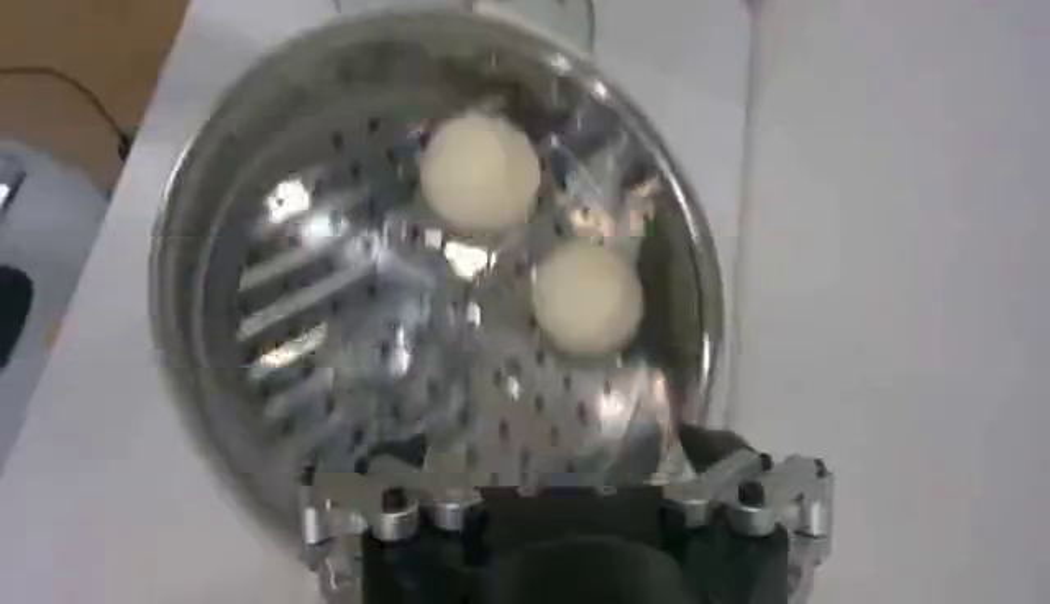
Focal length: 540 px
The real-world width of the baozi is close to 2.7 in.
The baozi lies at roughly 12.7 in from the camera.
